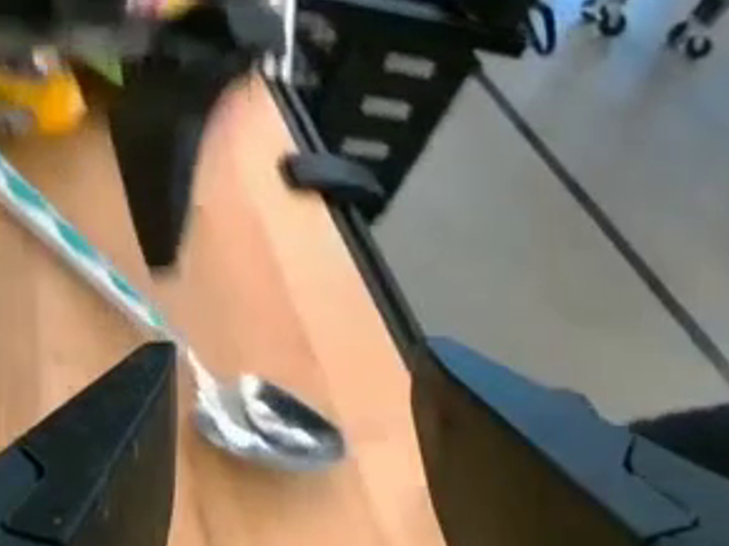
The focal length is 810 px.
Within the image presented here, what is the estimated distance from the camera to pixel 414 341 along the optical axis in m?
0.378

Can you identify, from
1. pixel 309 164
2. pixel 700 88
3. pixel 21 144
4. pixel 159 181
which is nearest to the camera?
pixel 159 181

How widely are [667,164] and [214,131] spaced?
3010 mm

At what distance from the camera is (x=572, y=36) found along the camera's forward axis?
395.3cm

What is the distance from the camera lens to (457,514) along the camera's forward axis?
3.79 inches

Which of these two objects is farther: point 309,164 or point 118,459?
point 309,164

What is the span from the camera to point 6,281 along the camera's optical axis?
0.298 meters

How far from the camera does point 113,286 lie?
0.315 metres

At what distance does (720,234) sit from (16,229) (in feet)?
9.418

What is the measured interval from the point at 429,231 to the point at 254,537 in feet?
6.350

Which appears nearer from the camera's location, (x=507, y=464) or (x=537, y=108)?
(x=507, y=464)

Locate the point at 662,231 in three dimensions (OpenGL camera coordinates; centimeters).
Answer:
(90.5, 13.5, -272.6)

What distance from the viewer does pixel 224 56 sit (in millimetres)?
276

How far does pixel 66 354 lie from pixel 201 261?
0.286 ft

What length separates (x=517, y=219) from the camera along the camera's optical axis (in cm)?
242.4

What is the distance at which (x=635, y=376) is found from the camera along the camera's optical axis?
2089mm

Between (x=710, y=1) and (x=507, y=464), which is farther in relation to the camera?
(x=710, y=1)

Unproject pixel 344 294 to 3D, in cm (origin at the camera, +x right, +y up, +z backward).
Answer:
(-1.1, -1.0, -38.6)

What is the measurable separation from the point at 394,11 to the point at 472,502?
59.6 centimetres

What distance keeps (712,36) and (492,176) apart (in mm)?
2499

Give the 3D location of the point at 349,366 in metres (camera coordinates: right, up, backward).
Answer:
(-0.008, -0.039, -0.350)

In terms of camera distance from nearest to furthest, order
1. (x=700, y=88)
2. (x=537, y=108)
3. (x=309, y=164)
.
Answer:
(x=309, y=164), (x=537, y=108), (x=700, y=88)

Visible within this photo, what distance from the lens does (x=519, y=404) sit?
0.088 m
